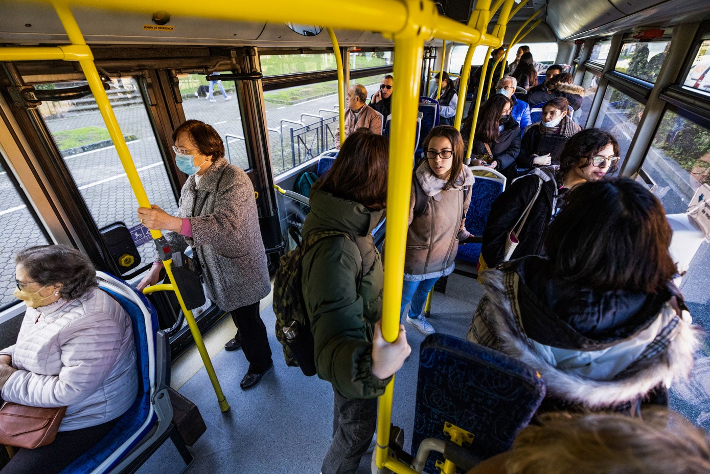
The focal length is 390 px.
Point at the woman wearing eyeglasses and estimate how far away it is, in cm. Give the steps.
Location: (219, 237)
Endpoints: (184, 122), (257, 382)
Span in pixels = sqrt((257 - 184)^2 + (382 - 122)^2) = 270 px
True span ≈ 138.3 cm
Distance from the camera = focal length * true span / span in pixels = 390 * 138.3 / 270 = 199.8 cm
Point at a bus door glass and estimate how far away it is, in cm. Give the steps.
Location: (104, 160)
Endpoints: (74, 83), (154, 258)
Span in pixels = sqrt((154 - 74)^2 + (258 - 83)^2) = 192 px
True span ≈ 104.8 cm
Distance from the camera = focal length * true span / span in pixels = 390 * 104.8 / 192 = 212.9 cm
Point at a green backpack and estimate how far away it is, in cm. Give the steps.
Location: (296, 304)
Endpoints: (290, 365), (306, 237)
Span in pixels = sqrt((306 - 290)^2 + (365 - 237)^2) = 129 px
True span ≈ 44.7 cm
Distance from the camera = focal length * true span / span in pixels = 390 * 44.7 / 129 = 135.1 cm
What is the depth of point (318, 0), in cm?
60.4
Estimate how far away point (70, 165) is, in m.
1.93
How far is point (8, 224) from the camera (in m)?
1.81
